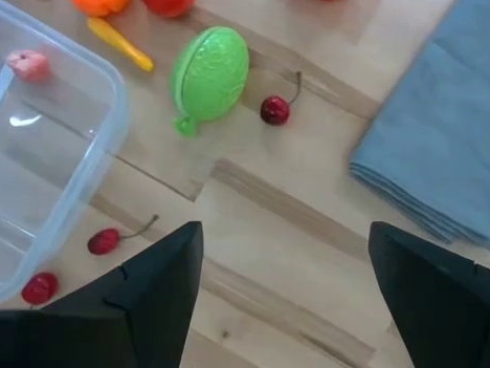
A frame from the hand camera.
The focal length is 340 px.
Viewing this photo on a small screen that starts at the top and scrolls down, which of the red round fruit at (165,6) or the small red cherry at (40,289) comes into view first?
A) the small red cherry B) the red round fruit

B) the red round fruit

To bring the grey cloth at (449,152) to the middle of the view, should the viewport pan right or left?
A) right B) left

A) right

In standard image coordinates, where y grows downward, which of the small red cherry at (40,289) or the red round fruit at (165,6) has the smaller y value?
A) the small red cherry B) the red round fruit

B) the red round fruit

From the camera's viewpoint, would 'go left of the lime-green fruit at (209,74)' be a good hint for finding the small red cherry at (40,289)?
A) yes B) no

A) yes

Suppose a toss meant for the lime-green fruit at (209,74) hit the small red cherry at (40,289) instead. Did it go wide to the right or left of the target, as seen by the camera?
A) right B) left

B) left

